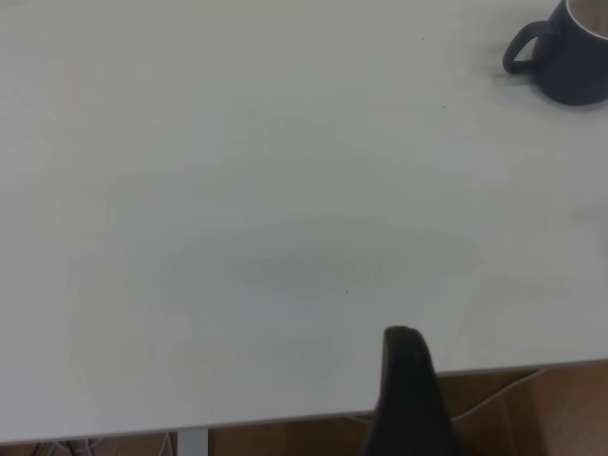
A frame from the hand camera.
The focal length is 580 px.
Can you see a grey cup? Yes
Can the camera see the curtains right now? No
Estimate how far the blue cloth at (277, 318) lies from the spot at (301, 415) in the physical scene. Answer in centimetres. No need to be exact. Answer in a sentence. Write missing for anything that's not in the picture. missing
